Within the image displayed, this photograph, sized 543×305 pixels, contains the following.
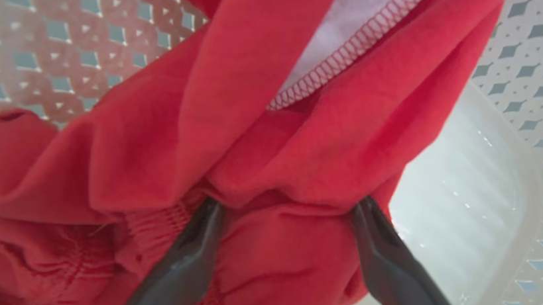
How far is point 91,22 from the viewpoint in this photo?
0.106 m

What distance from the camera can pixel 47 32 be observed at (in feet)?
0.322

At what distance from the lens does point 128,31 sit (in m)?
0.118

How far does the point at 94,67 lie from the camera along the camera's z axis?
0.118 meters

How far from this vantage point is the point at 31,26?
9.4cm

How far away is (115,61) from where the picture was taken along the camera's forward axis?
0.122m

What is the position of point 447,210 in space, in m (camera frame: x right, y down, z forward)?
(0.094, 0.030, 0.161)

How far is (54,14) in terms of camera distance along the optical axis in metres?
0.096

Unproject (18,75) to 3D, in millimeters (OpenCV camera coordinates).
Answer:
(-75, -23, 99)

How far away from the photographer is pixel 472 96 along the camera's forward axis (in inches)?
6.52

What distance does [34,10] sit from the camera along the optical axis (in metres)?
0.092
